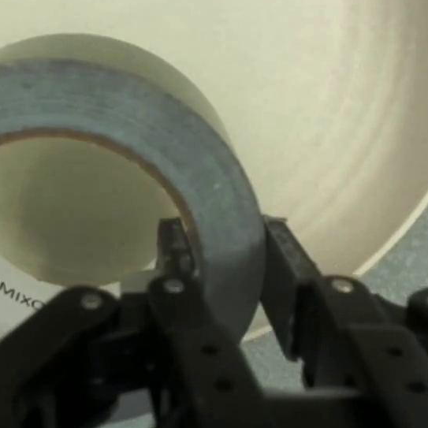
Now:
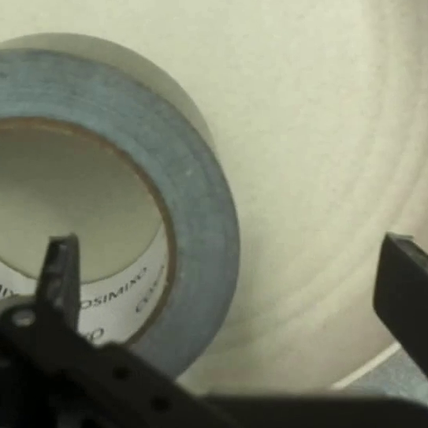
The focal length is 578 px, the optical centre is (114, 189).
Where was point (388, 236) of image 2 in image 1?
moved
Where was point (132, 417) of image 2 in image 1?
on the gripper
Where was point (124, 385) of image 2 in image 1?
on the gripper
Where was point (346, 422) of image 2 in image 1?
on the gripper
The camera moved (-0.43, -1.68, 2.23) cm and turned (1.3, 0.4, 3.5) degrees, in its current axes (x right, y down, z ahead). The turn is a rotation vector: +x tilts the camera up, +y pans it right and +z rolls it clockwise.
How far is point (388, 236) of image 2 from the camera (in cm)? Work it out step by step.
Same point in image 1: it moved, so can't triangulate
Estimated depth ≈ 15.6 cm
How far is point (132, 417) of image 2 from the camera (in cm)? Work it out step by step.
Same point in image 1: it moves with the camera, so can't triangulate
Estimated depth ≈ 8.2 cm
